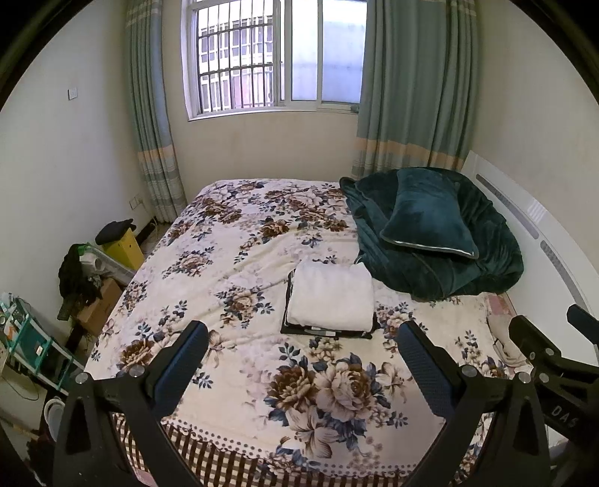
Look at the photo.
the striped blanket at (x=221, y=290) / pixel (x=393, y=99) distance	no striped blanket in view
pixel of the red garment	not in the image
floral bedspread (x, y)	(x=232, y=262)
